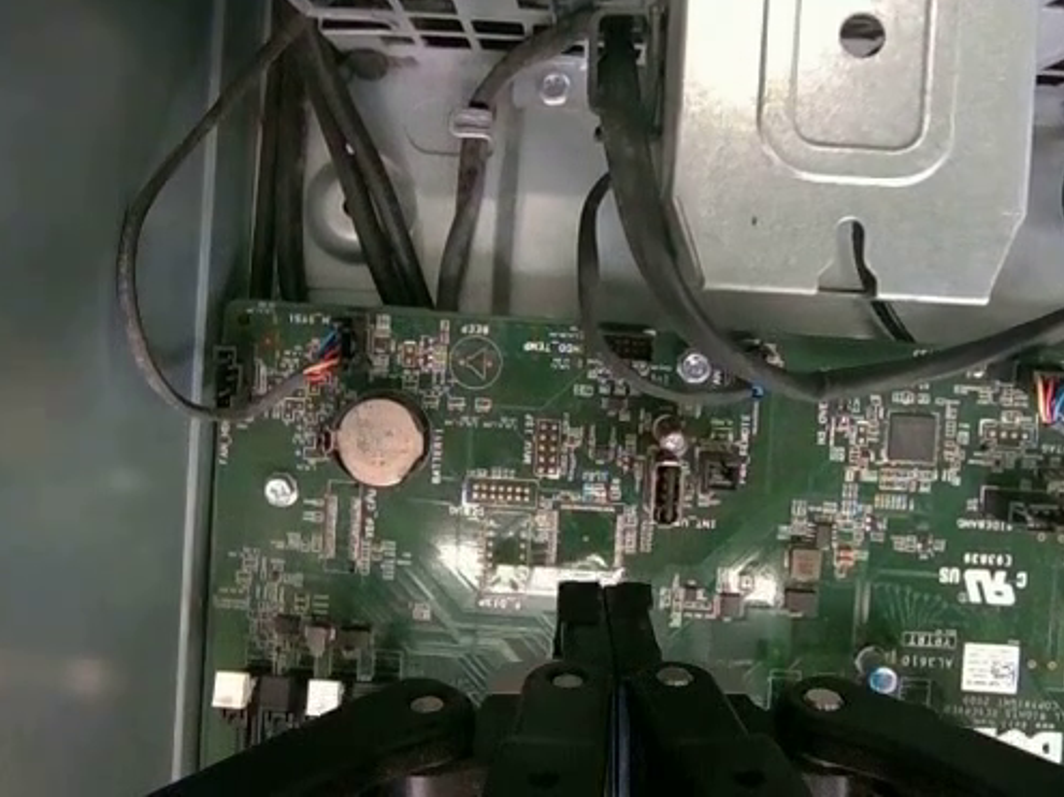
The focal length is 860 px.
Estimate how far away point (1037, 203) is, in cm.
20.9
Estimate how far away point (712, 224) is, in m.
0.116
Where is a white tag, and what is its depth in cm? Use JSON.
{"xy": [987, 662], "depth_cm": 19.7}
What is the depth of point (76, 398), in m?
0.146
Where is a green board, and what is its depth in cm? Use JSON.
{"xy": [916, 533], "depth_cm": 19.7}
